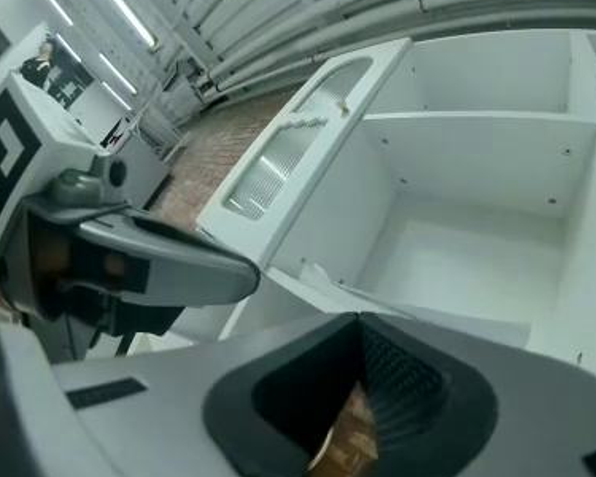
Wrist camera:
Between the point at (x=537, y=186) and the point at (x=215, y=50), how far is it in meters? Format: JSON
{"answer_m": 3.40}

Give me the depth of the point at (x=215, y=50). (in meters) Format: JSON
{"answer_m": 2.44}

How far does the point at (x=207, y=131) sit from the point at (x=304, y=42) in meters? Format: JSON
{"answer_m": 1.60}

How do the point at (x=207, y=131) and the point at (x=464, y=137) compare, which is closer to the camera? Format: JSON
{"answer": "point at (x=464, y=137)"}

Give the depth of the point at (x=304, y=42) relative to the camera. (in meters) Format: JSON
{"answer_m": 1.28}

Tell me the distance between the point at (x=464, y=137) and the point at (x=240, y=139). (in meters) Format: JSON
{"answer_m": 1.64}

